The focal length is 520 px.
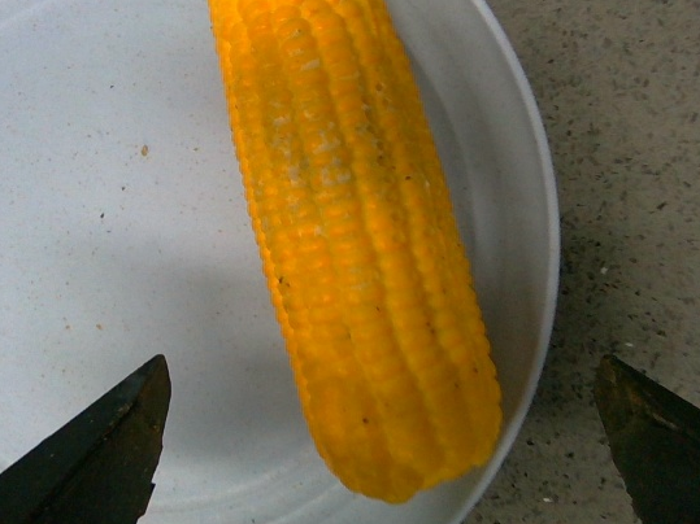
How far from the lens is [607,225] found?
0.17m

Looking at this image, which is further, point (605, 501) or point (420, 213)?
point (605, 501)

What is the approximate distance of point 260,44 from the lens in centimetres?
11.2

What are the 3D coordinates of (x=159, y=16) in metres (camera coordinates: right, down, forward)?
(-0.058, -0.074, 0.151)

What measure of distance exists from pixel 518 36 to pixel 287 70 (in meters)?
0.09

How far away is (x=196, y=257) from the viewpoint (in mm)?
152

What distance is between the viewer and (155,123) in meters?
0.15

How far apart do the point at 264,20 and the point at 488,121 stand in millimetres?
63

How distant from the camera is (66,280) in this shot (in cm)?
15.0

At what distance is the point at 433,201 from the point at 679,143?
4.10 inches

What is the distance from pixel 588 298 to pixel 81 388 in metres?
0.16

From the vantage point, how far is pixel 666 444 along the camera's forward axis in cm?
8.5

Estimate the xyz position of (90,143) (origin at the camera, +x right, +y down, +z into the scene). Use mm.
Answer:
(-78, -36, 150)

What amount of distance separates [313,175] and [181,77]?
0.235 ft

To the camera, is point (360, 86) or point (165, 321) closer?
point (360, 86)

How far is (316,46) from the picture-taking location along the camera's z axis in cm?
11.0

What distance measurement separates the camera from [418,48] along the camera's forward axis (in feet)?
0.46

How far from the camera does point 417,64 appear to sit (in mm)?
141

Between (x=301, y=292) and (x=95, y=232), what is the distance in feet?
0.25

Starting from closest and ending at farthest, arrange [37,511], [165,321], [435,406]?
1. [37,511]
2. [435,406]
3. [165,321]

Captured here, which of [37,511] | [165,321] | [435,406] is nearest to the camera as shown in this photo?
[37,511]

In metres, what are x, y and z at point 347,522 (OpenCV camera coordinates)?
(-0.001, 0.073, 0.146)
